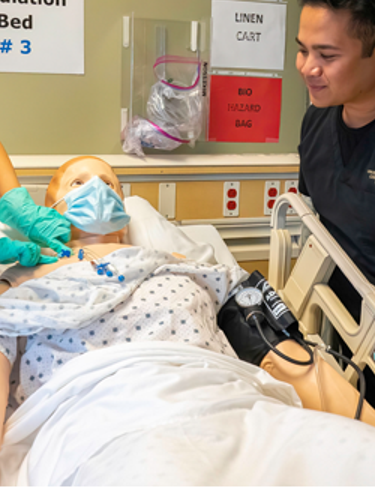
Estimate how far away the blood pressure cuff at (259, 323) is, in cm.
145.4
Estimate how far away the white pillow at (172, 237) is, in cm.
188.2
